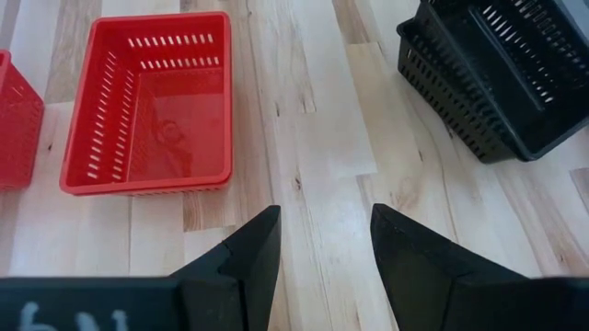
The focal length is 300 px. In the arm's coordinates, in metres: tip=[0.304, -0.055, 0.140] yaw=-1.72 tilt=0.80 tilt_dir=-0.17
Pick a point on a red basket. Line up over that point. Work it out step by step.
Red basket: pixel (21, 102)
Spot straight below the gripper: (306, 268)
Offset right in the picture: about -0.245 m
Offset up in the picture: about 0.131 m
Picture right, in the arm's axes = (cos(yaw), sin(yaw)) = (cos(-1.72), sin(-1.72)) = (-0.149, -0.989)
Picture up, in the arm's axes = (-sin(yaw), cos(yaw)) = (0.989, -0.149)
Move = offset right * picture right + offset up * picture up = -0.245 * (-0.149, -0.989) + 0.131 * (0.989, -0.149) = (0.166, 0.223) m
Goal = tip + move = (0.304, -0.055) + (0.166, 0.223) = (0.470, 0.168) m
Length of the move = sqrt(0.166^2 + 0.223^2) = 0.278 m
Lined up before the move (within 0.02 m)? 0.278 >= 0.02, so no
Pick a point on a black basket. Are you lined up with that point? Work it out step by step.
Black basket: pixel (498, 72)
Spot straight below the gripper: (306, 268)
Offset right in the picture: about 0.201 m
Offset up in the picture: about 0.191 m
Picture right, in the arm's axes = (cos(yaw), sin(yaw)) = (cos(-1.72), sin(-1.72)) = (-0.149, -0.989)
Picture up, in the arm's axes = (-sin(yaw), cos(yaw)) = (0.989, -0.149)
Move = offset right * picture right + offset up * picture up = 0.201 * (-0.149, -0.989) + 0.191 * (0.989, -0.149) = (0.159, -0.227) m
Goal = tip + move = (0.304, -0.055) + (0.159, -0.227) = (0.463, -0.282) m
Length of the move = sqrt(0.159^2 + (-0.227)^2) = 0.277 m
Lined up (within 0.02 m)? 0.277 >= 0.02, so no
